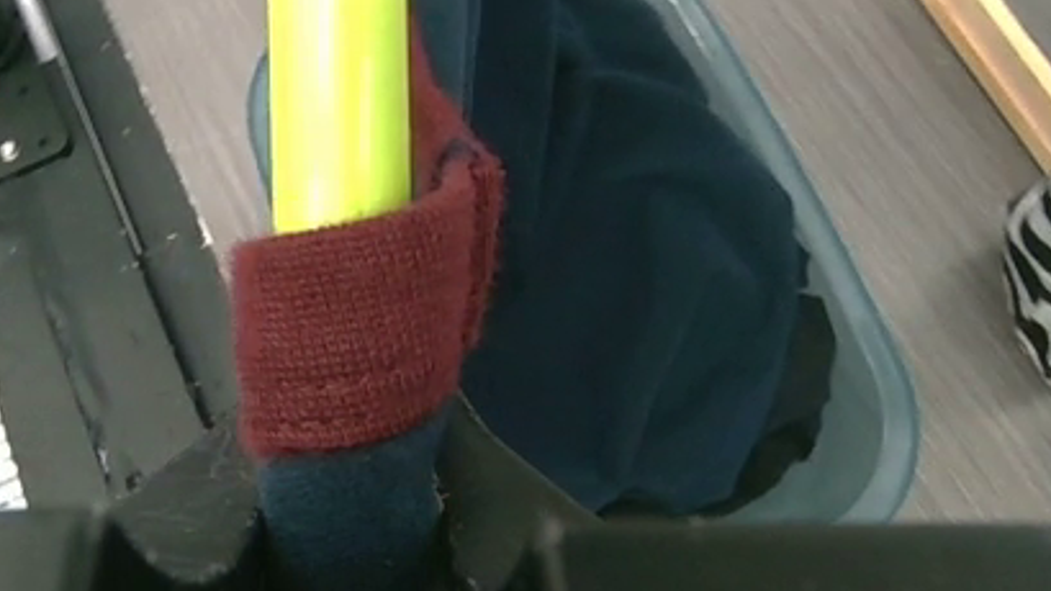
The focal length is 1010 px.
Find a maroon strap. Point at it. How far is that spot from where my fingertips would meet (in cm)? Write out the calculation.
Where the fingertips would meet: pixel (364, 362), depth ~ 14.9 cm
Maroon strap: pixel (355, 304), depth ~ 7.8 cm
Forward = object depth - fingertip depth = 7.8 - 14.9 = -7.1 cm
Right of the fingertips ~ 0.1 cm
Down from the fingertips ~ -1.3 cm
Distance = sqrt(forward**2 + right**2 + down**2) = sqrt((-7.1)**2 + 0.1**2 + (-1.3)**2) = 7.2 cm
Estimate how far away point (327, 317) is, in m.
0.08
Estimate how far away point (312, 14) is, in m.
0.08
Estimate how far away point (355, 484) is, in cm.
8.0
